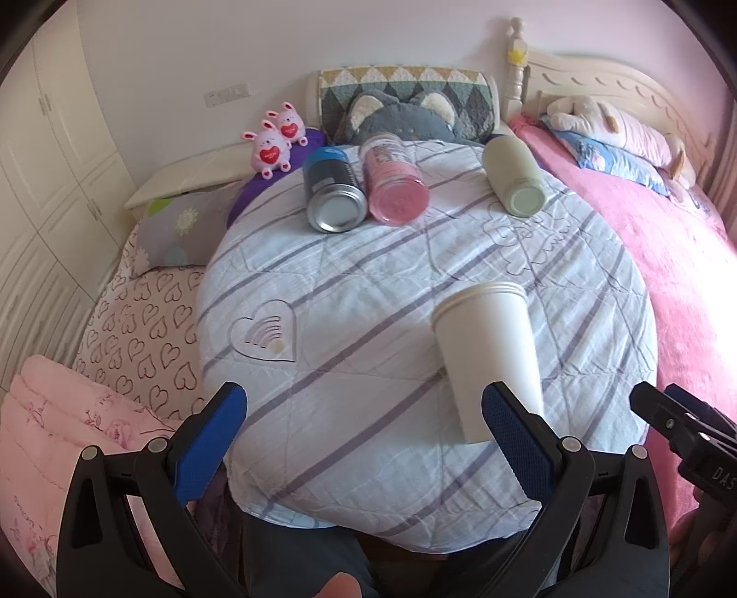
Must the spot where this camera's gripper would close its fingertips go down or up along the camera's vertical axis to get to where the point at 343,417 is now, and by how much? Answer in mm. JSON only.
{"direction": "down", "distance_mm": 46}

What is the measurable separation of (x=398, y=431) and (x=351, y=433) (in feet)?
0.11

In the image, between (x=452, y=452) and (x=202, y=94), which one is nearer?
(x=452, y=452)

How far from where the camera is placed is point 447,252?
11.00 inches

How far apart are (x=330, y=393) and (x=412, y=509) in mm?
104

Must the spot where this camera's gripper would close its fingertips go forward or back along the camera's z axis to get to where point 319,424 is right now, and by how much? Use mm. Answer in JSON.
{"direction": "forward", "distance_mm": 57}

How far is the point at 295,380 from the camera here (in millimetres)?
209

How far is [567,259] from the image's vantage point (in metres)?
0.26

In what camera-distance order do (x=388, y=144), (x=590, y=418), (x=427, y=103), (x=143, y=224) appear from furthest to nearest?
(x=143, y=224) → (x=427, y=103) → (x=388, y=144) → (x=590, y=418)

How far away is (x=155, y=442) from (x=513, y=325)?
0.19 metres

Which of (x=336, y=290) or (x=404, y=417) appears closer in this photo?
(x=404, y=417)

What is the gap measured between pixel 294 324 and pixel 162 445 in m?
0.18

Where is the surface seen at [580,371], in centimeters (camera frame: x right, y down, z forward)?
(18.6, 5.8, 18.4)

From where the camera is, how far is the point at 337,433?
7.20 inches

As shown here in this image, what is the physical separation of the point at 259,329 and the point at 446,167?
0.35 meters

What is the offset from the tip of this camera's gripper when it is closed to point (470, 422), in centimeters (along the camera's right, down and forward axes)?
(6.7, 3.9, 2.6)

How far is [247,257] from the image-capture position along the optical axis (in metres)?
0.30

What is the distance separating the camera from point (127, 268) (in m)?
1.00

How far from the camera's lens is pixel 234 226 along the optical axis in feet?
1.15

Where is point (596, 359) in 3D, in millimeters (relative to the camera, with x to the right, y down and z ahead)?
(209, 51, 186)

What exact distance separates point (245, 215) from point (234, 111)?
3.924ft

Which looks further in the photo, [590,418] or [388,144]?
[388,144]

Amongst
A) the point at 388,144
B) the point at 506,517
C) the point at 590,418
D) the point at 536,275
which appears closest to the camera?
the point at 506,517

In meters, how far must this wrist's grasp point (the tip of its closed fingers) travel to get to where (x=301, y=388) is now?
0.09

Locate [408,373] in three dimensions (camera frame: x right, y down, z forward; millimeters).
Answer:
(35, 53, 206)

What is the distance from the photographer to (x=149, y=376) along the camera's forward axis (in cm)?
68.9

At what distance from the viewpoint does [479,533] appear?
5.36 inches
